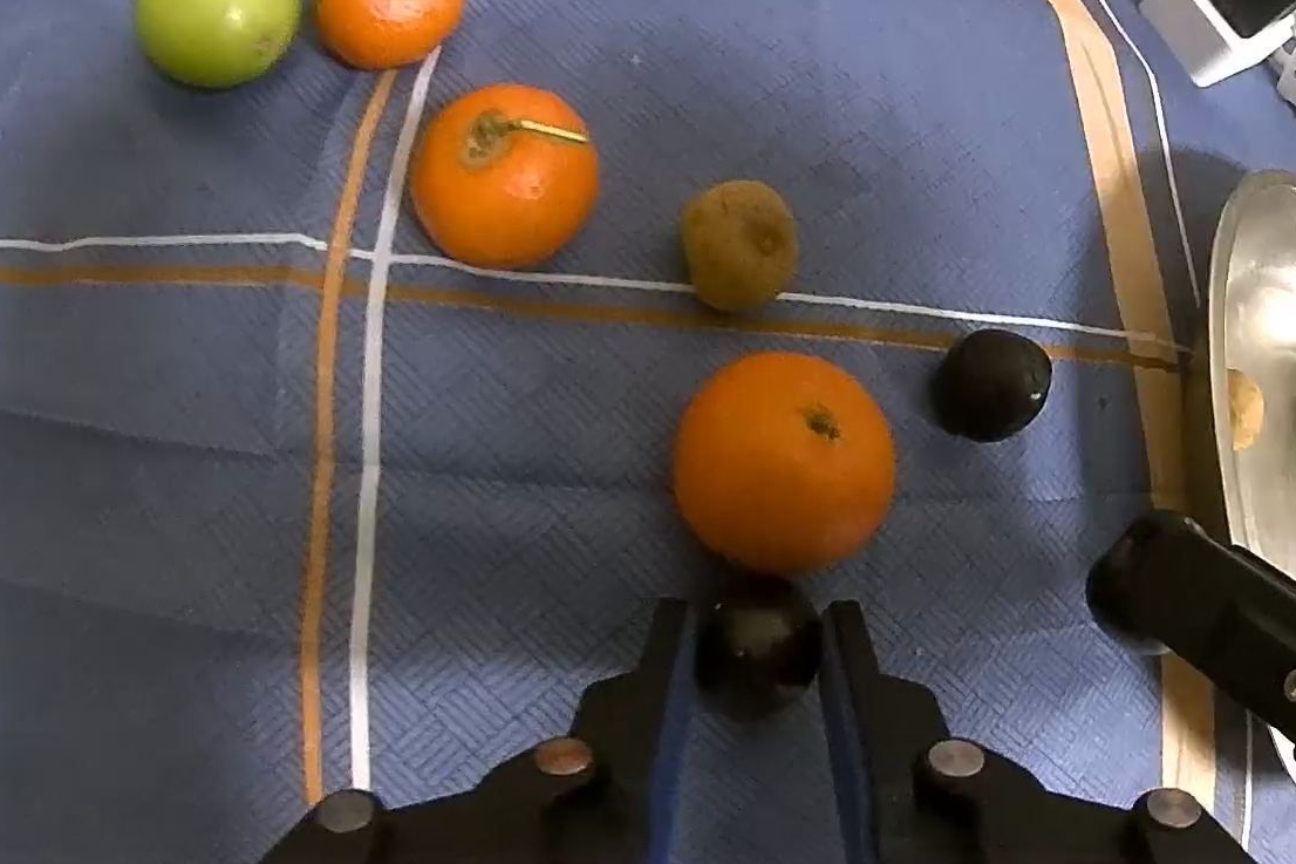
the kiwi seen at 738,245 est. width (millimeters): 24
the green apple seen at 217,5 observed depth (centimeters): 10
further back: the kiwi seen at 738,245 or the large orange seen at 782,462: kiwi
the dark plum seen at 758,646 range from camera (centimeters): 12
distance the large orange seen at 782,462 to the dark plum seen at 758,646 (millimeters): 32
